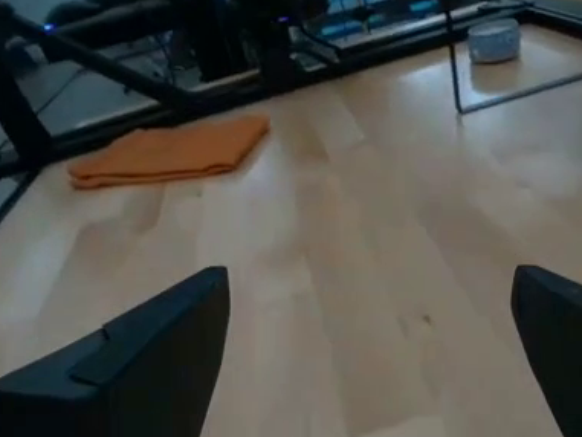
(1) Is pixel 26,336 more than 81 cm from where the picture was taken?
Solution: No.
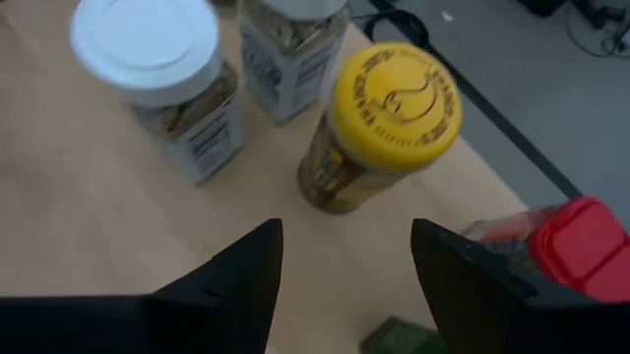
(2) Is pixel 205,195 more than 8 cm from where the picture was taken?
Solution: Yes.
